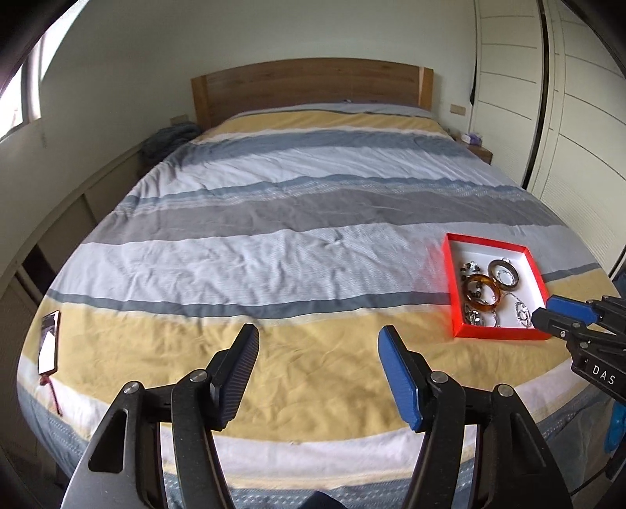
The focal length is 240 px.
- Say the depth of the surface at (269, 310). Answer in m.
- 0.34 m
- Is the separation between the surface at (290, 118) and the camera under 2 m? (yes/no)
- Yes
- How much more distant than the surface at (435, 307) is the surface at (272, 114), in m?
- 0.91 m
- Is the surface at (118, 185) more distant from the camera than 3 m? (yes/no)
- No
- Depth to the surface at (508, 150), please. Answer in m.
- 1.26 m
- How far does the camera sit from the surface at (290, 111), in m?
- 1.25 m
